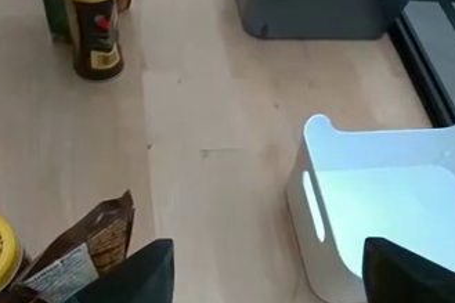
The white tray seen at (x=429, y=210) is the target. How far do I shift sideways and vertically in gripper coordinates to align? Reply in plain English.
Move 0.178 m to the right and 0.117 m down.
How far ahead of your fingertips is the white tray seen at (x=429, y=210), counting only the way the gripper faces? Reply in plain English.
Around 0.280 m forward.
